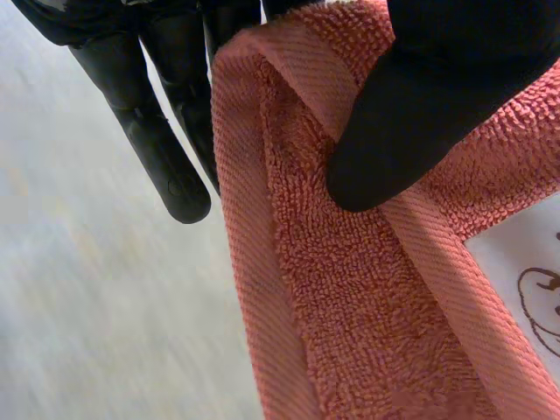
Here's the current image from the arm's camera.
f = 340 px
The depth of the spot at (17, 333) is 0.492 meters.
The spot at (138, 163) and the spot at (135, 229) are 0.111 meters apart.
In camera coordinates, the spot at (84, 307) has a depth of 0.515 meters.
